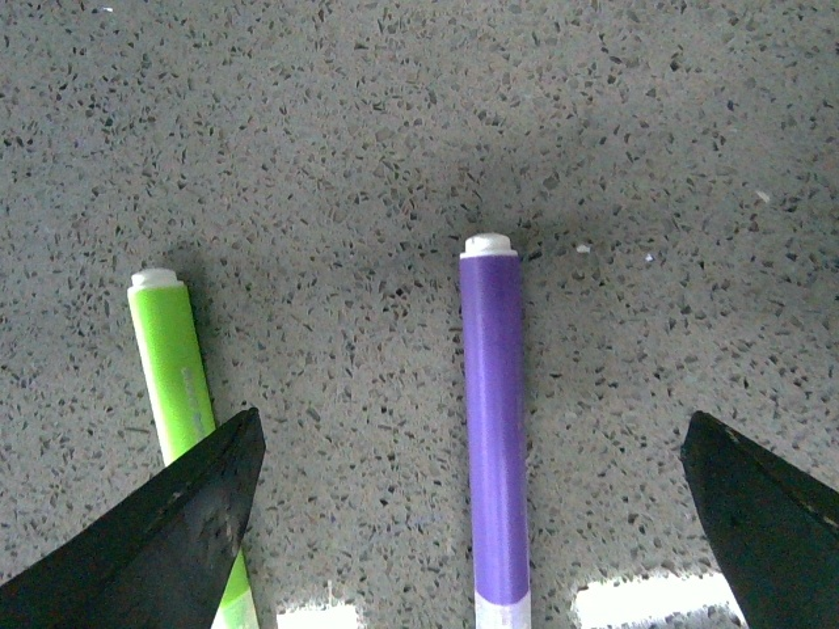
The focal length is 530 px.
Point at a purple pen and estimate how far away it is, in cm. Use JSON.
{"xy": [490, 282], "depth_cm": 13.2}
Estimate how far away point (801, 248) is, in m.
0.133
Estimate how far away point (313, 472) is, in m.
0.150
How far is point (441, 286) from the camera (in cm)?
14.3
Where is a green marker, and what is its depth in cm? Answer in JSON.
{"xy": [159, 298], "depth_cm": 14.2}
